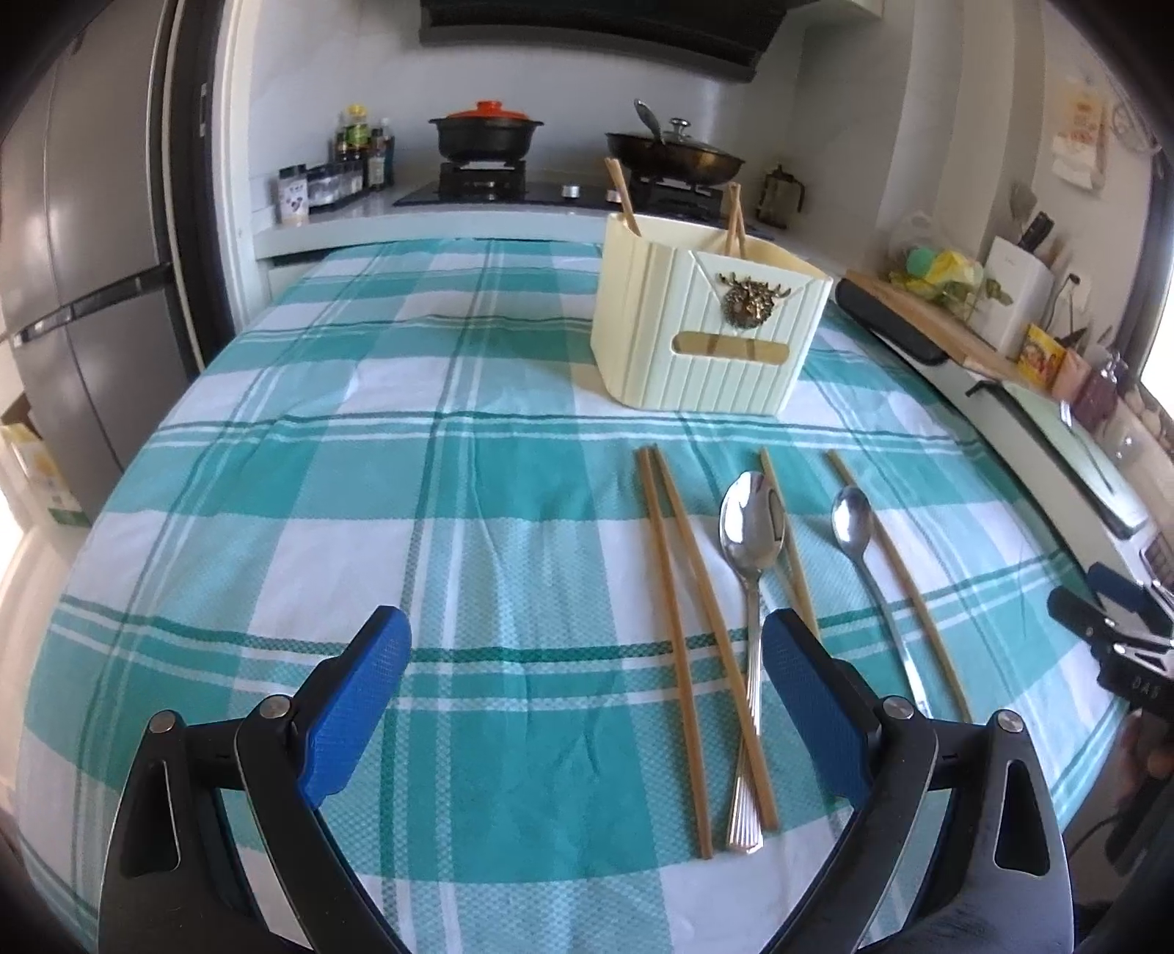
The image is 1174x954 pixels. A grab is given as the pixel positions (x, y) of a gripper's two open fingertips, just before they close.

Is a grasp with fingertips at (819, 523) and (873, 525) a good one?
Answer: Yes

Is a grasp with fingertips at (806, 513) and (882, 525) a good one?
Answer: Yes

